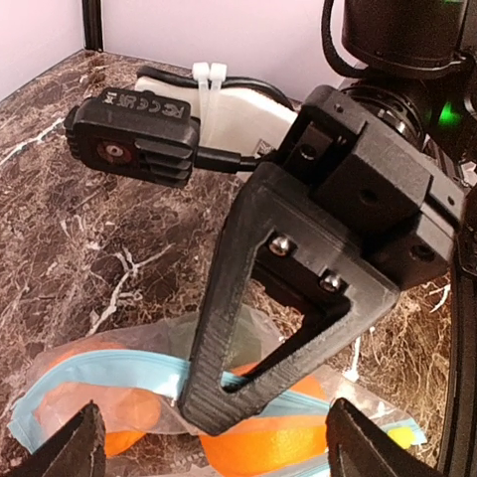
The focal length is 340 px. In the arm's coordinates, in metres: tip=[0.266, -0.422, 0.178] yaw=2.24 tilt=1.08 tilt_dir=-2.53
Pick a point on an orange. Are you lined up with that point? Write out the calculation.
Orange: pixel (260, 446)
Going straight down, the gripper lands at: (215, 421)
Error right in the picture ≈ 0.023 m
Error up in the picture ≈ -0.007 m
Picture right, in the arm's axes = (cos(yaw), sin(yaw)) = (cos(2.24), sin(2.24)) = (-0.620, 0.784)
Picture up, in the arm's axes = (-sin(yaw), cos(yaw)) = (-0.784, -0.620)
Move = error right × picture right + error up × picture up = 0.023 × (-0.620, 0.784) + (-0.007) × (-0.784, -0.620) = (-0.009, 0.022) m
New position = tip + move = (0.266, -0.422) + (-0.009, 0.022) = (0.257, -0.400) m
Distance to move = √((-0.009)² + 0.022²) = 0.024 m
Lined up (within 0.02 m)? 0.024 ≥ 0.02, so no
